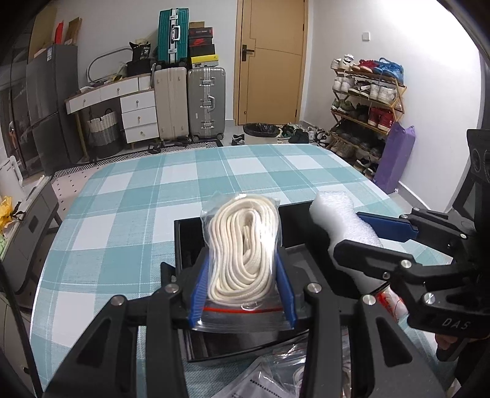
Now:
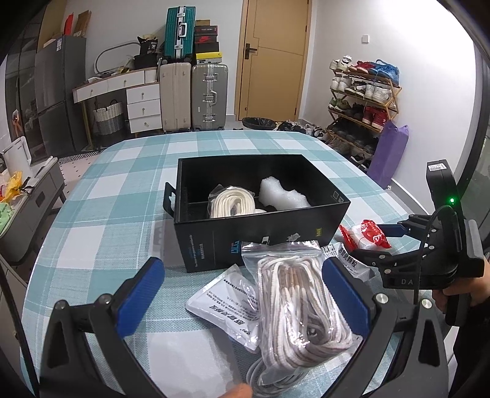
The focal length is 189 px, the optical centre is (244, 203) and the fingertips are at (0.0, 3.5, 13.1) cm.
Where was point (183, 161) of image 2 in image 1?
[181, 223]
